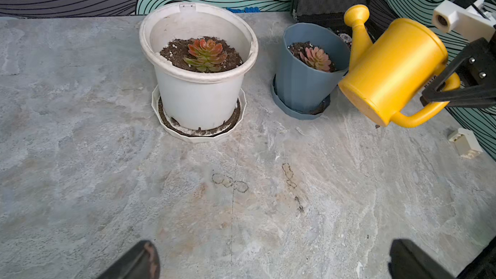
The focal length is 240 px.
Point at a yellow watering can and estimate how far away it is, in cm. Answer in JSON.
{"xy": [392, 68], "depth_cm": 32.4}
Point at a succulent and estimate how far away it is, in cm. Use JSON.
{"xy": [210, 54], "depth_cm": 38.3}
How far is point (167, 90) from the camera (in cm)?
36.4
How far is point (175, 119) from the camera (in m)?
0.416
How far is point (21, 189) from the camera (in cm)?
31.2
